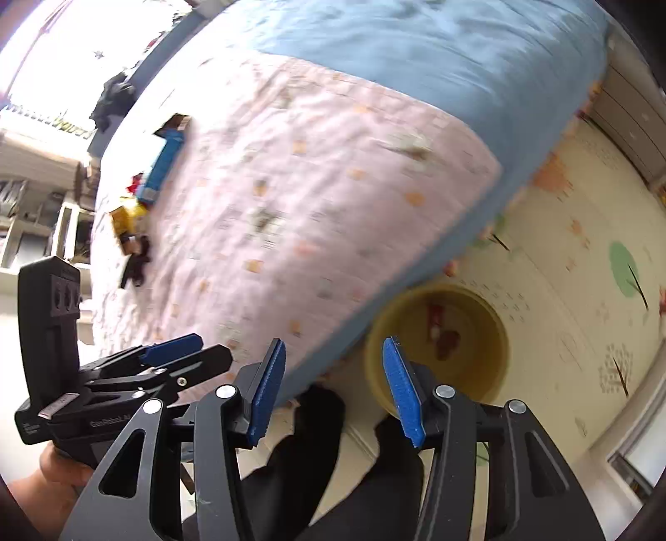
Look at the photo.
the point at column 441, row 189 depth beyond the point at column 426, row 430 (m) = 0.170
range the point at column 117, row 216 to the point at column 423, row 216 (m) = 0.604
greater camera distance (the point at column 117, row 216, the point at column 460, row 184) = point at column 117, row 216
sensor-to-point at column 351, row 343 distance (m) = 0.512
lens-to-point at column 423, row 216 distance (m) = 0.247
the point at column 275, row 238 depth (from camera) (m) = 0.286
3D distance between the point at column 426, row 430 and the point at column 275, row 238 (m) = 0.258
